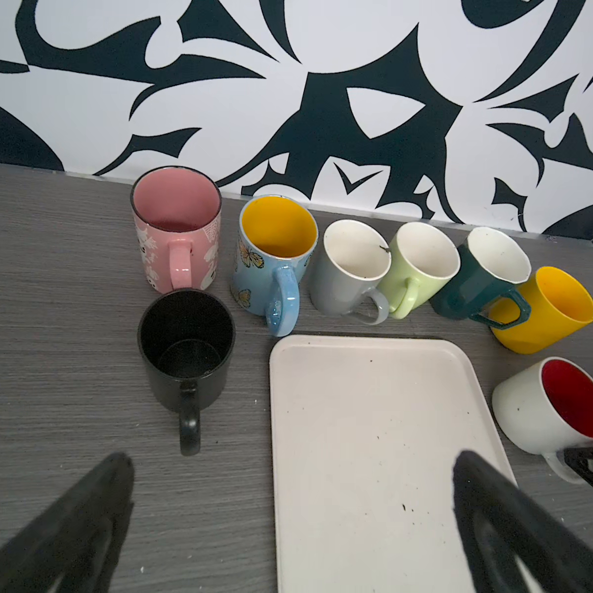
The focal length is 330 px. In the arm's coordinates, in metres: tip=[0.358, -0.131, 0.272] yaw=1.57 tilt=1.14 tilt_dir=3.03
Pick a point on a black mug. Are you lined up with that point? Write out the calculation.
Black mug: pixel (186, 328)
Going straight down, the gripper lands at: (218, 533)
Error right in the image: about -0.056 m
Error up in the image: about 0.164 m
Image right, in the arm's axes = (cos(yaw), sin(yaw)) = (cos(1.57), sin(1.57)) = (0.001, 1.000)
Image up, in the arm's axes = (-sin(yaw), cos(yaw)) = (-1.000, 0.001)
Move = error right * image right + error up * image up = -0.056 * (0.001, 1.000) + 0.164 * (-1.000, 0.001) = (-0.164, -0.056) m
Target = tip + move = (0.358, -0.131) + (-0.164, -0.056) = (0.194, -0.187) m
Length of the move = sqrt((-0.164)^2 + (-0.056)^2) = 0.173 m
Lined up (within 0.02 m)? 0.173 >= 0.02, so no
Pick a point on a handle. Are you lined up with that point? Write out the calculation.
Handle: pixel (189, 412)
Going straight down, the gripper lands at: (218, 533)
Error right in the image: about -0.037 m
Error up in the image: about 0.068 m
Image right, in the arm's axes = (cos(yaw), sin(yaw)) = (cos(1.57), sin(1.57)) = (0.001, 1.000)
Image up, in the arm's axes = (-sin(yaw), cos(yaw)) = (-1.000, 0.001)
Move = error right * image right + error up * image up = -0.037 * (0.001, 1.000) + 0.068 * (-1.000, 0.001) = (-0.068, -0.037) m
Target = tip + move = (0.358, -0.131) + (-0.068, -0.037) = (0.290, -0.168) m
Length of the move = sqrt((-0.068)^2 + (-0.037)^2) = 0.077 m
Lined up (within 0.02 m)? 0.077 >= 0.02, so no
